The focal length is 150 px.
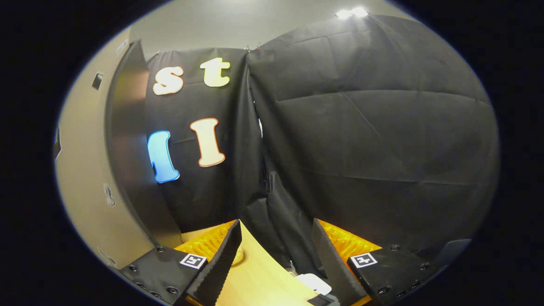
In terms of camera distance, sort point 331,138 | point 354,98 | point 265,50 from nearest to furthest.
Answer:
1. point 354,98
2. point 331,138
3. point 265,50

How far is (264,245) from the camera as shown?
0.960 metres

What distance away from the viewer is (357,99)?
478 millimetres

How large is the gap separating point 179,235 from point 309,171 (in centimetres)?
72.1

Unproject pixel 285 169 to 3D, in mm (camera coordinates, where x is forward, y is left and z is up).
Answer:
(825, -73, -104)

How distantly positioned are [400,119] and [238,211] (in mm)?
1115

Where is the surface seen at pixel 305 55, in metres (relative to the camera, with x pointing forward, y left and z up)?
(0.589, -0.159, 0.560)

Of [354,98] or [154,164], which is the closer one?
[354,98]

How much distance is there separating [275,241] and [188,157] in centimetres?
89.4

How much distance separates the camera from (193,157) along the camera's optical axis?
77.5 centimetres

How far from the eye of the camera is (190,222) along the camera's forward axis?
2.455 ft

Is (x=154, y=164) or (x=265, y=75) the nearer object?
(x=154, y=164)

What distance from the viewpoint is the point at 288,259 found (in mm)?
945

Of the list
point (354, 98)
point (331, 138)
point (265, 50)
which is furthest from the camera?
point (265, 50)

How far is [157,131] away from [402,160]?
1135 millimetres

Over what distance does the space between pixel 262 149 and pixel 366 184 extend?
646mm

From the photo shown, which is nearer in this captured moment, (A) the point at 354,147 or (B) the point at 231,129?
(A) the point at 354,147

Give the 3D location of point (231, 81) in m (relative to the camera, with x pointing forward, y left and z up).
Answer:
(0.895, 0.282, 0.557)

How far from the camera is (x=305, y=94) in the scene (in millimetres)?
634

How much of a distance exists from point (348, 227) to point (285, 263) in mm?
801

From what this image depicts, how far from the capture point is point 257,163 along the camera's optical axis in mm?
940

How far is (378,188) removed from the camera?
0.471 metres

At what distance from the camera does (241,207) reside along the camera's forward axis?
97.6cm
